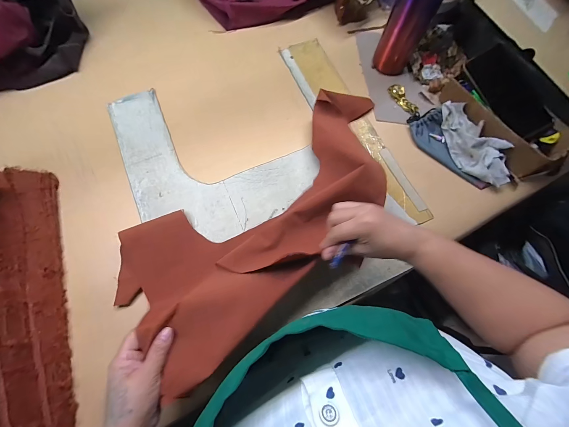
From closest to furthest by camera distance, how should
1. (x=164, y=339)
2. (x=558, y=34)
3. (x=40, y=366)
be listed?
1. (x=164, y=339)
2. (x=40, y=366)
3. (x=558, y=34)

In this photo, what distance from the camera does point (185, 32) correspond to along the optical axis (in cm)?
53.9

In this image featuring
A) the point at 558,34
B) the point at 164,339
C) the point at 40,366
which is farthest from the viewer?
the point at 558,34

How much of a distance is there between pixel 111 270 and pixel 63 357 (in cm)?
12.6

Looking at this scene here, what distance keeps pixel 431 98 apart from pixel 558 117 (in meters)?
0.197

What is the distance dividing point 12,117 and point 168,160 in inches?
12.49

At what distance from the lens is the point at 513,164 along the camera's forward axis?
17.01 inches

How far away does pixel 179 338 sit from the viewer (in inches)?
11.53

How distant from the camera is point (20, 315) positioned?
0.325 meters

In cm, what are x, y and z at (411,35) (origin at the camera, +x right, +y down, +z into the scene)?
(23.7, -33.4, 44.8)

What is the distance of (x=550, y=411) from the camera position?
0.132 metres

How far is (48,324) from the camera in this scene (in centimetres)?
33.4

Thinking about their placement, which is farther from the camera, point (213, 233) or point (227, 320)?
point (213, 233)

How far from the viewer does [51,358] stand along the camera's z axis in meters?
0.324

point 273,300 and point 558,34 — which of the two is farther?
point 558,34

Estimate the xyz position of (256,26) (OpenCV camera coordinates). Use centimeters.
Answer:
(-6.4, -42.2, 54.0)

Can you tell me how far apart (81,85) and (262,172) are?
42.1cm

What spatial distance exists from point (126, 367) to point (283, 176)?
0.343m

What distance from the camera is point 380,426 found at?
15.9 centimetres

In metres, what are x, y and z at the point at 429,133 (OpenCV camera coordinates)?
(0.286, -0.157, 0.472)

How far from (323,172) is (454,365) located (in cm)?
29.9

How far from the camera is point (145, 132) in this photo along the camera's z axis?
0.455 m

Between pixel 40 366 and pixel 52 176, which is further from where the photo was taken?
pixel 52 176
